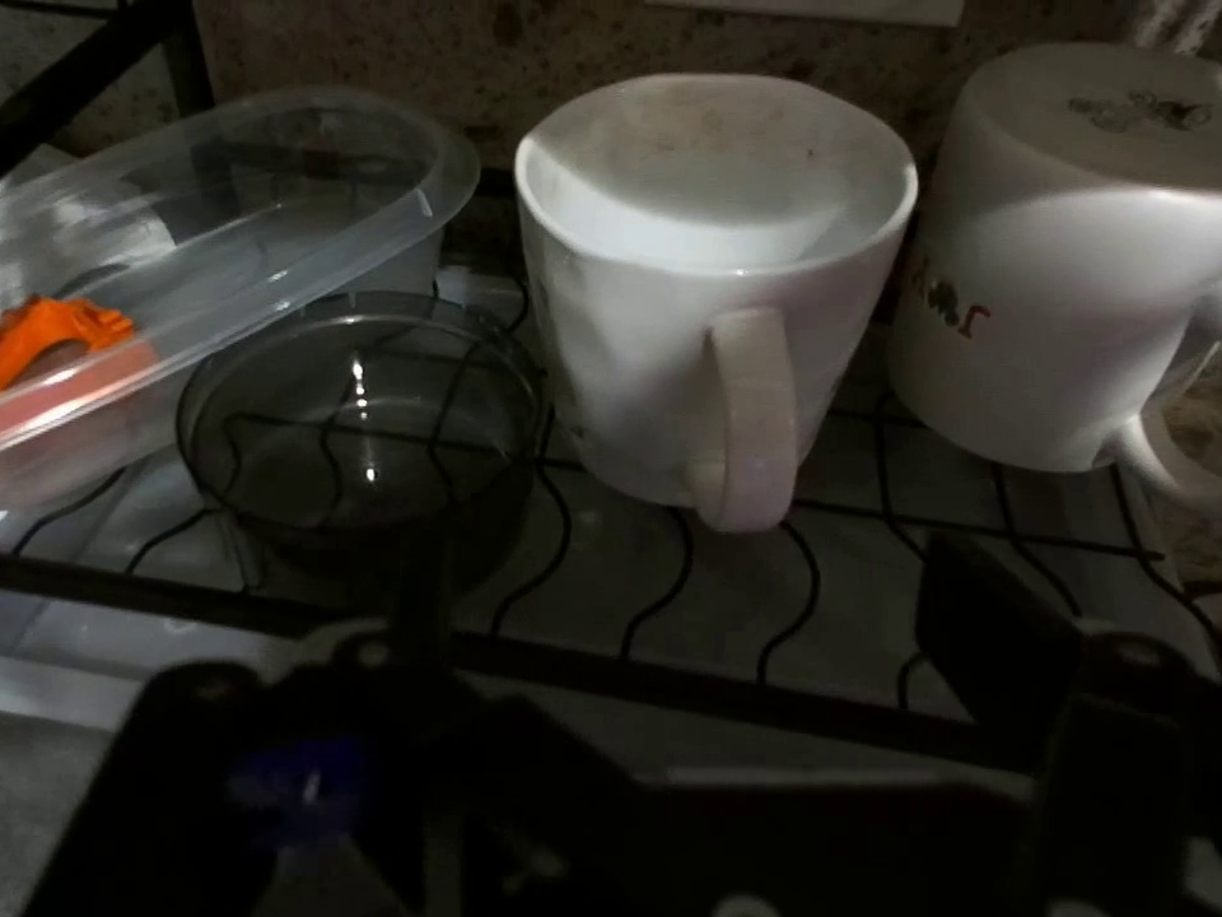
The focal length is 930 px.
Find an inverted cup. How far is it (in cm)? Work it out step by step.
Position in the image: (1086, 280)
Endpoints: (1085, 472), (1188, 57)
Span in pixels = √((1188 − 1085)² + (472 − 57)²) = 428 px
True span ≈ 12.7 cm
Depth = focal length × true span / span in pixels = 930 × 12.7 / 428 = 27.6 cm
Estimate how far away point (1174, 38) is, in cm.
33.3
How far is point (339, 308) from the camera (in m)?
0.30
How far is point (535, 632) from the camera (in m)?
0.26
